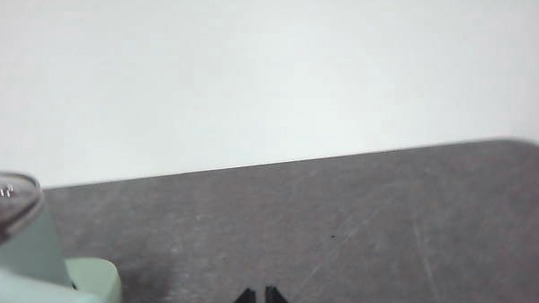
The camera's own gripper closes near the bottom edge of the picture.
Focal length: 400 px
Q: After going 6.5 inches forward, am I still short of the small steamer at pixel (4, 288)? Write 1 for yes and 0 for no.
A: 0
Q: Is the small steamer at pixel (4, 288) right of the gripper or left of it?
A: Left.
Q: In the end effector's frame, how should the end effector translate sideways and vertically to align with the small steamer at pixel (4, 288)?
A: Left: 5.5 inches / down: 2.1 inches.
